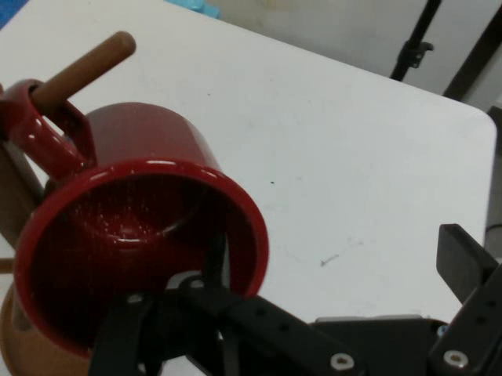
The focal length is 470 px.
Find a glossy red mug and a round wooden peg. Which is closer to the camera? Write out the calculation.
Glossy red mug: pixel (141, 228), depth ≈ 26.5 cm
Round wooden peg: pixel (82, 69), depth ≈ 17.6 cm
Compare the depths: 17.6 < 26.5
Answer: round wooden peg
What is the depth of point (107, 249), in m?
0.26
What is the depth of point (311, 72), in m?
0.58
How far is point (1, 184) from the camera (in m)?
0.20
